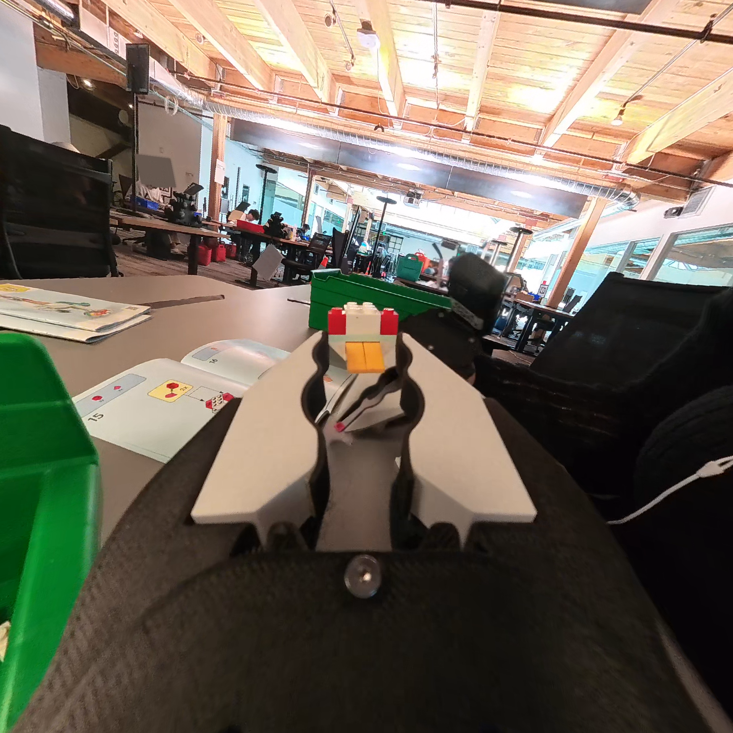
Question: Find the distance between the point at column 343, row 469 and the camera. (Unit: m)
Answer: roughly 0.237m

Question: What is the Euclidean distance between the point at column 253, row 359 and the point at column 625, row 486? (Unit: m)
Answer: roughly 0.403m

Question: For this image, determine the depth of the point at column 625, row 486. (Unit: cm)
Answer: roughly 29.2cm

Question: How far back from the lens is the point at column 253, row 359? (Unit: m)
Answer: roughly 0.360m

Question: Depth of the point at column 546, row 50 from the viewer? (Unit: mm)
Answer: roughly 3458mm

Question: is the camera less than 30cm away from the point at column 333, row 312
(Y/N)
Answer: Y

